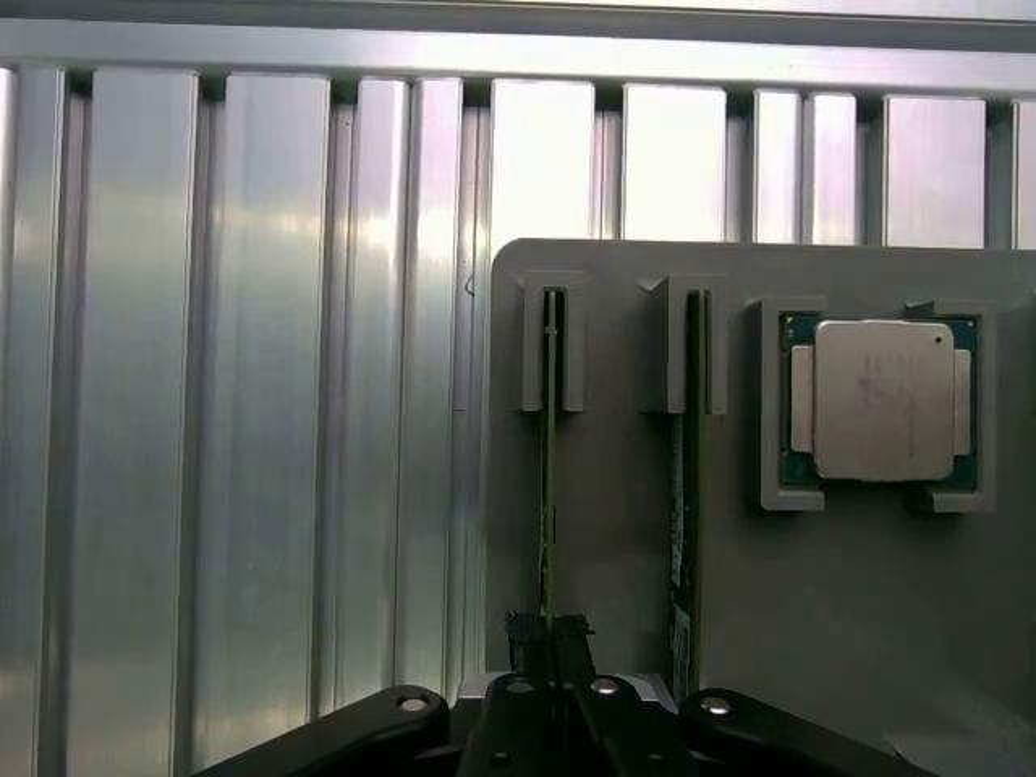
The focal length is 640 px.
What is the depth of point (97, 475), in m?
0.19
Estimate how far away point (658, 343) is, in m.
0.17
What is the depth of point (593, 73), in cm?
19.2
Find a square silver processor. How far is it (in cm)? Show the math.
Location: (883, 373)
Endpoints: (886, 321), (886, 481)
Apparent size = 481 − 321 = 160 px
Real size ≈ 4.3 cm
Depth = focal length × real size / apparent size = 640 × 4.3 / 160 = 17.2 cm
